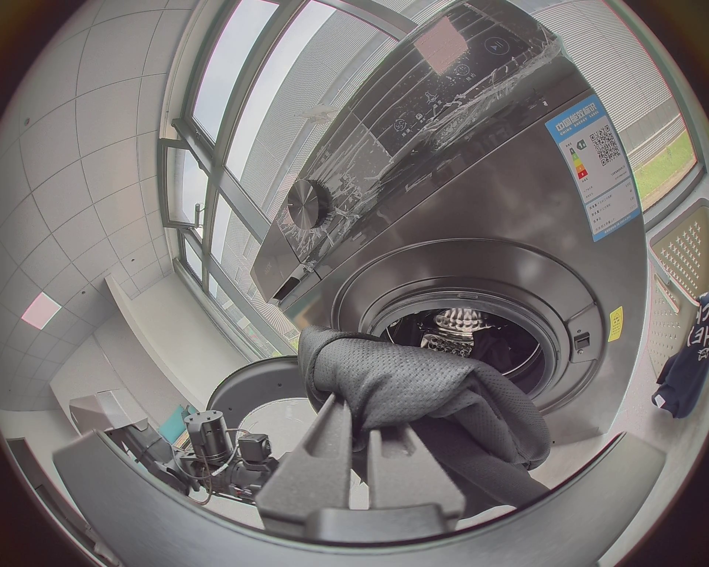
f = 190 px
**Find the distance between the surface at (223, 260) and the camera. Measure in cm.**
~225.9cm

**Does the gap between the lens and the surface at (382, 218) exceed 8cm? Return a boolean.**
true

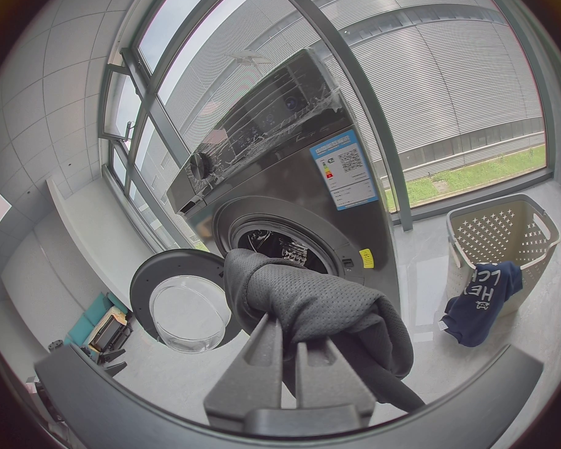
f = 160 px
**Find the distance between the surface at (214, 305) and the camera. Measure in cm.**
~46.3cm

**Does the gap between the lens and the surface at (349, 182) exceed 9.7cm? Return a boolean.**
true

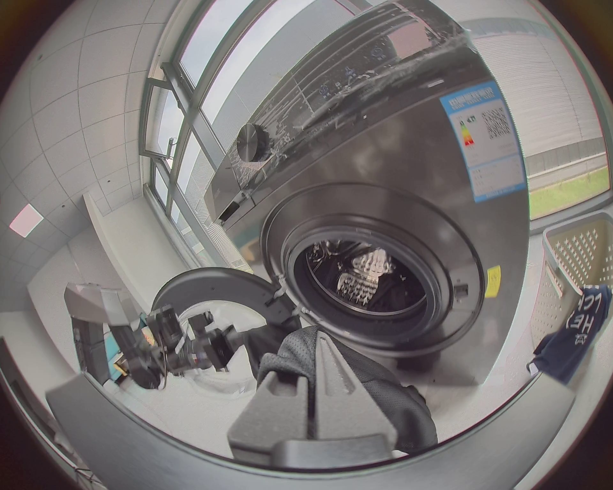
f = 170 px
**Find the distance between the surface at (203, 243) and the camera. Measure in cm.**
~242.0cm

**Does the gap between the lens and the surface at (350, 114) exceed 8cm? Return a boolean.**
true

